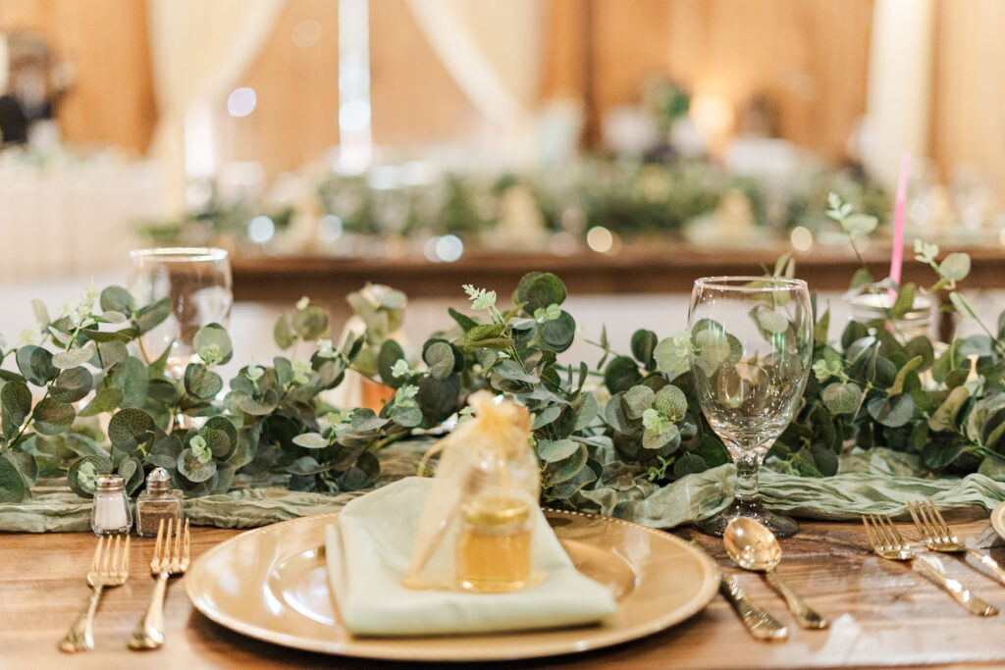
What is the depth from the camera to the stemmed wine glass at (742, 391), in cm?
81.8
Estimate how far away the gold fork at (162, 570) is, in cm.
77.1
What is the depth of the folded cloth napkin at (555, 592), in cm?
65.7
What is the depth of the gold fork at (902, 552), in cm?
83.1
